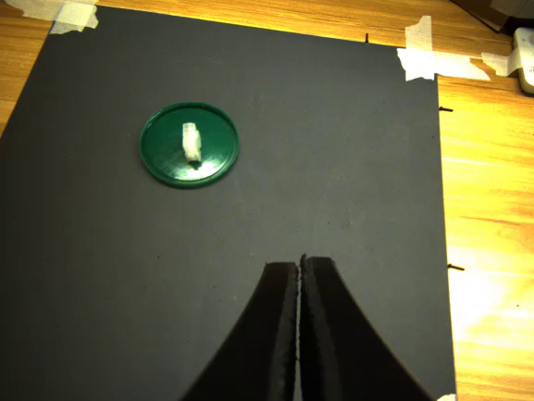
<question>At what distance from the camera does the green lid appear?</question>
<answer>around 40.1 cm</answer>
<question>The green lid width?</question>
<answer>around 6.9 cm</answer>
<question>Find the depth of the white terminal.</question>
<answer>around 37.5 cm</answer>
